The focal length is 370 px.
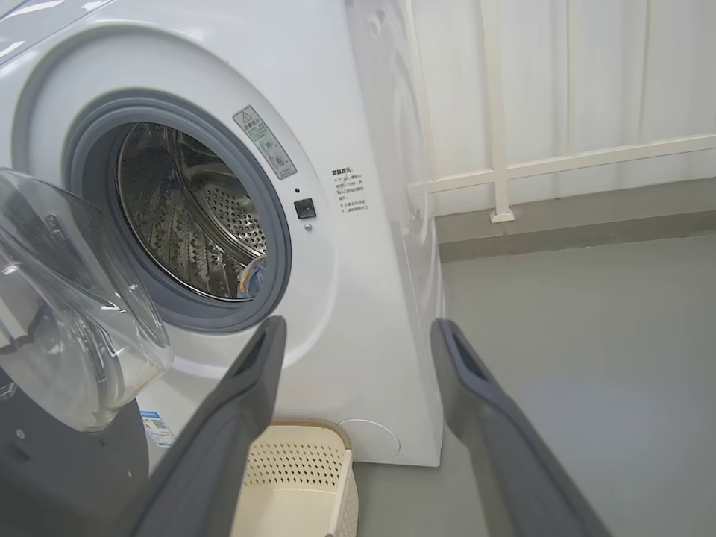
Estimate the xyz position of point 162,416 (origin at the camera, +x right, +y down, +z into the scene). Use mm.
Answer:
(-354, 270, 647)

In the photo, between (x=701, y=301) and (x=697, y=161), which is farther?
(x=697, y=161)

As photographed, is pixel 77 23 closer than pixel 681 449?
Yes

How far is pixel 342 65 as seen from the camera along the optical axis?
1.045 feet

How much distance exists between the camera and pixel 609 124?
3.339 ft

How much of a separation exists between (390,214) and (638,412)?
530mm

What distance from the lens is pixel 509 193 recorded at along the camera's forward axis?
121.9 centimetres

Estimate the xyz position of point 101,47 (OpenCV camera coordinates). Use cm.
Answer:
(-27.1, -23.4, 36.6)

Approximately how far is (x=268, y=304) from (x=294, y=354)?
3.12 inches

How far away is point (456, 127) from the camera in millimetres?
1096

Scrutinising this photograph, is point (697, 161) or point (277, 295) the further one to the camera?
point (697, 161)

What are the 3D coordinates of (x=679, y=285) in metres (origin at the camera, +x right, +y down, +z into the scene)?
(0.730, 0.038, 0.821)

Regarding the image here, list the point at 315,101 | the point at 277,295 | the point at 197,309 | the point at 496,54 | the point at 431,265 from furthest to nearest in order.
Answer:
the point at 496,54 → the point at 431,265 → the point at 197,309 → the point at 277,295 → the point at 315,101

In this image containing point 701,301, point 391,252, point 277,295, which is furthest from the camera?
point 701,301

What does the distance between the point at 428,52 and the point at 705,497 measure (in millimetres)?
1093

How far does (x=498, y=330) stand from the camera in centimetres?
83.0

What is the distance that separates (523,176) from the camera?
1.092 m

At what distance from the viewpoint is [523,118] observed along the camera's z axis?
105.5cm

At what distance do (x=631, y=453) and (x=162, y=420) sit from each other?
75.8cm

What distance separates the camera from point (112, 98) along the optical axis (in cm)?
39.6

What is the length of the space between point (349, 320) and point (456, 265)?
784 millimetres

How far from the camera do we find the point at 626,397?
1.977ft

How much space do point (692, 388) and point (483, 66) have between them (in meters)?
0.889
